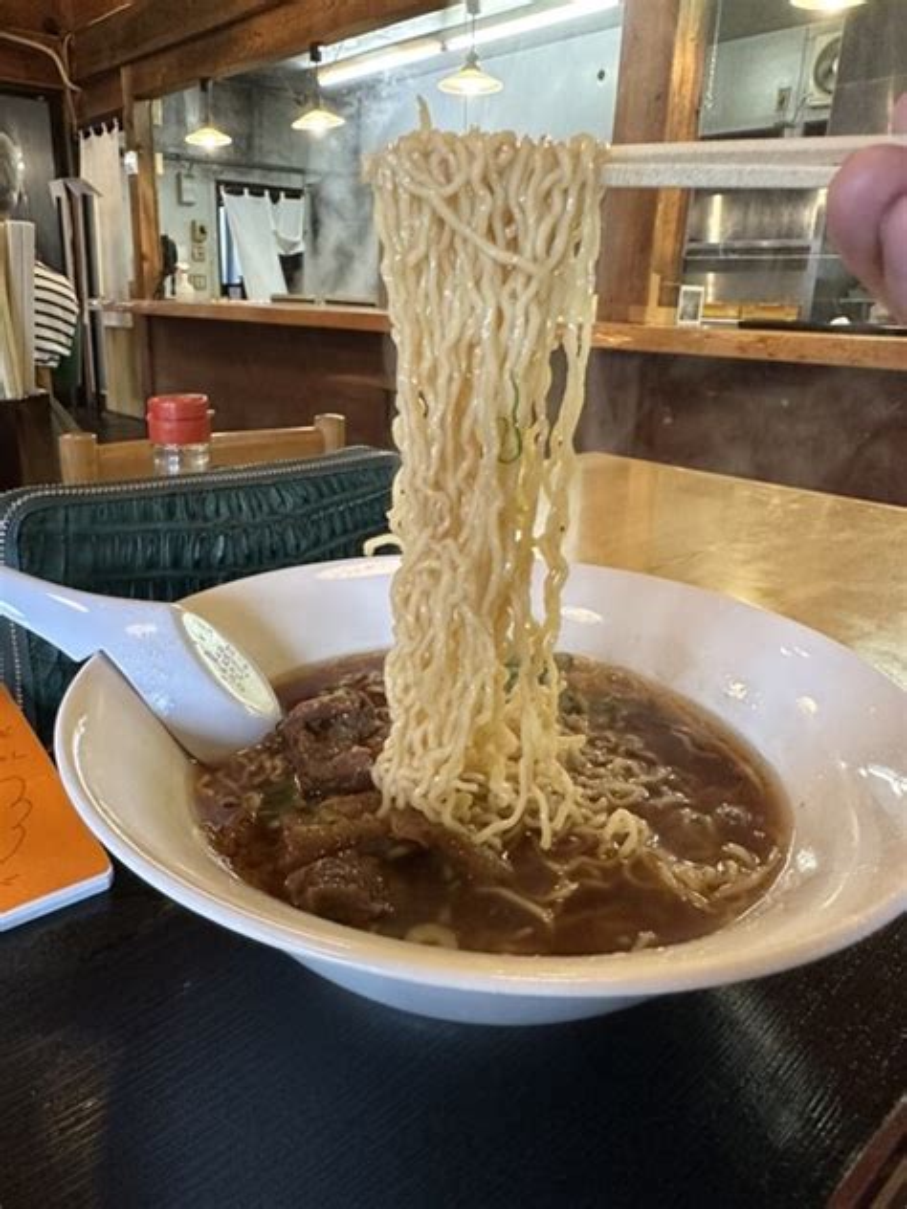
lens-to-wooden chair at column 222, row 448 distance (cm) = 157.7
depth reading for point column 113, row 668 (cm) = 94.3
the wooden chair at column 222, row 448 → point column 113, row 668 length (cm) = 68.5
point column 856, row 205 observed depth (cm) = 79.8
